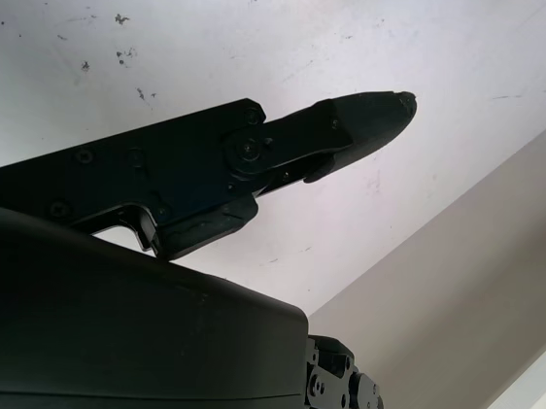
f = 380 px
### How far back from point (115, 179) is point (366, 13) along the optical axis? [centimetres] Round it. Answer in JSON.
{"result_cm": 22}

### depth of point (106, 163)
[centimetres] Round it. Answer in JSON.
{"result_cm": 8}

### From where the camera sits, does point (264, 65) lie nearer than point (290, 297)? Answer in JSON.
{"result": true}

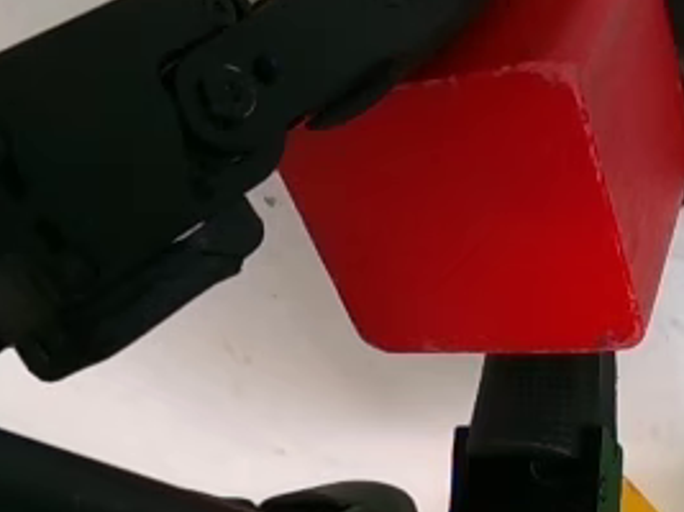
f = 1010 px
### How far back from point (306, 326) is point (185, 472) along the optical axis? [centimetres] Round it. Answer in JSON.
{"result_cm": 9}

### depth of point (275, 408)
[centimetres] Round it. Answer in JSON.
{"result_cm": 31}

### From where the camera sits, does point (605, 14) lie nearer than point (231, 367)? Answer in JSON.
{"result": true}

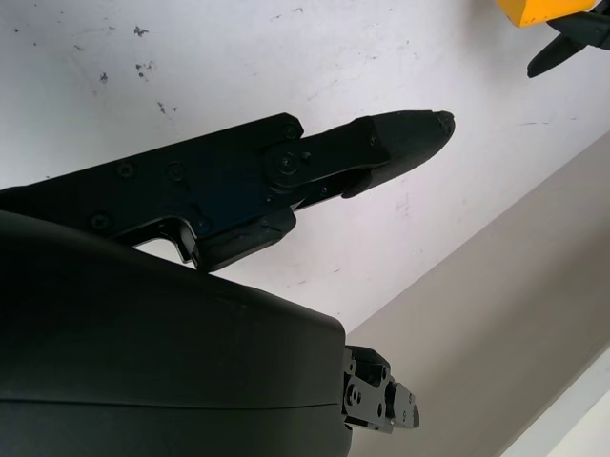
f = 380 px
### How far back from point (268, 192) is point (145, 87) along the optical axis? [centimetres] Round it. Answer in JSON.
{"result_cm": 12}

### depth of point (101, 216)
[centimetres] Round it. Answer in JSON.
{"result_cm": 7}

### From where the camera sits, does point (505, 400) lie nearer than point (288, 172)? Answer in JSON.
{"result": false}

